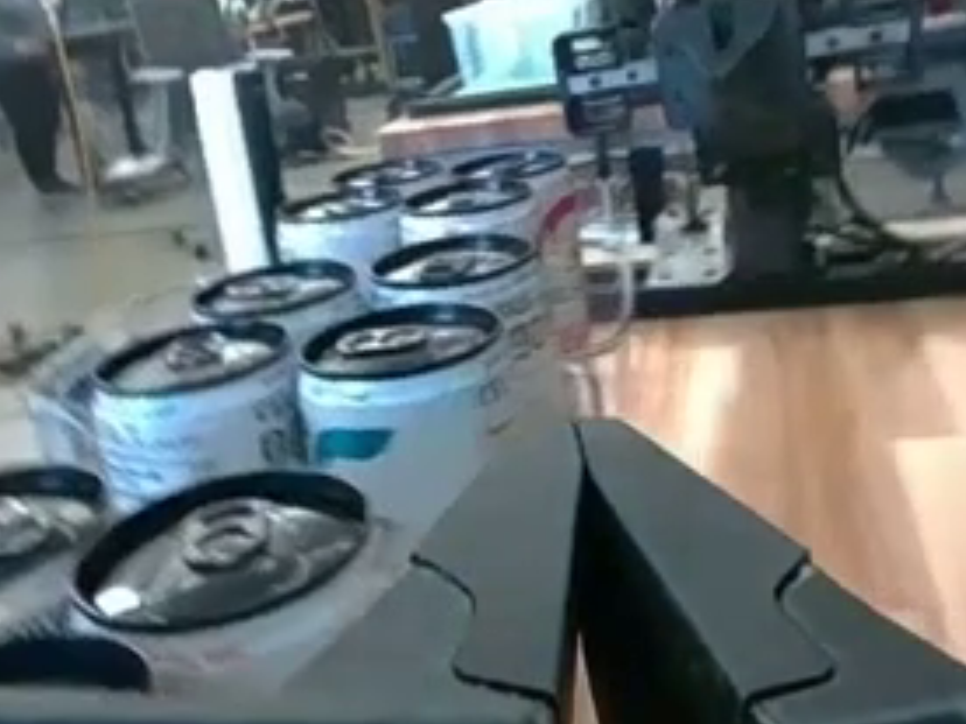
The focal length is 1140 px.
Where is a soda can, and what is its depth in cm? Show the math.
Location: (400, 375)
Edge pixels: (314, 436), (514, 402)
Span in pixels = √((514 - 314)² + (436 - 402)²) = 203 px
Physical span ≈ 5.1 cm
Depth = focal length × physical span / span in pixels = 1140 × 5.1 / 203 = 28.6 cm
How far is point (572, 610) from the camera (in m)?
0.071
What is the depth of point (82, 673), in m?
0.172
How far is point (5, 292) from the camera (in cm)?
396.6
